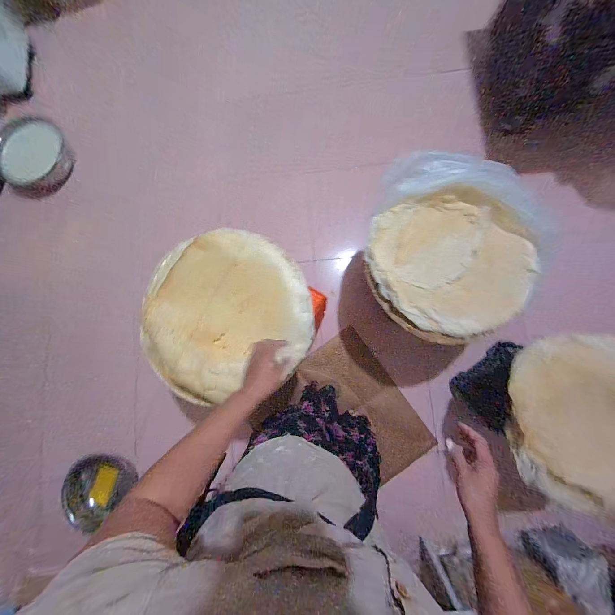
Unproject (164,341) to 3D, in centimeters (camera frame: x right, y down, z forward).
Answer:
(-39.9, 9.5, 73.0)

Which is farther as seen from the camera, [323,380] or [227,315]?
[323,380]

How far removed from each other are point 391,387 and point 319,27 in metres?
1.401

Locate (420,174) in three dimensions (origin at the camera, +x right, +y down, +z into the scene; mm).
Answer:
(353, -416, 818)

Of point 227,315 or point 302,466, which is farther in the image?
point 227,315

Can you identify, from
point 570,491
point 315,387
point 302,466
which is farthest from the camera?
point 315,387

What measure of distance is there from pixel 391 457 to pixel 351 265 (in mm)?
819

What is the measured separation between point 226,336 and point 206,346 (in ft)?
0.183

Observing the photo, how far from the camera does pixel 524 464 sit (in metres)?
0.703

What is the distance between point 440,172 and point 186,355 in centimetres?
91.5

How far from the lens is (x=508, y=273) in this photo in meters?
0.718

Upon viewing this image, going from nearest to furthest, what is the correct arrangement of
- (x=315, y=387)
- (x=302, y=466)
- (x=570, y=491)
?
(x=302, y=466) < (x=570, y=491) < (x=315, y=387)

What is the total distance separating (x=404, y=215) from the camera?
81.2 centimetres

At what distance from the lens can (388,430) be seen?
1.089 meters

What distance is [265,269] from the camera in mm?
759

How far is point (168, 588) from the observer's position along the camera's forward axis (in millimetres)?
171

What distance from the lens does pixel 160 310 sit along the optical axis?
735 mm

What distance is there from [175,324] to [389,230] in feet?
2.259

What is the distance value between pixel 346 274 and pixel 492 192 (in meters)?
0.595

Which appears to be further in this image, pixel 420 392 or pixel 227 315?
pixel 420 392

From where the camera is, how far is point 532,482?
0.709 metres

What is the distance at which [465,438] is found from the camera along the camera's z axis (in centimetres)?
47.7

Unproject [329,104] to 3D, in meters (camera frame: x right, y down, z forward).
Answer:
(0.091, -0.845, 1.092)
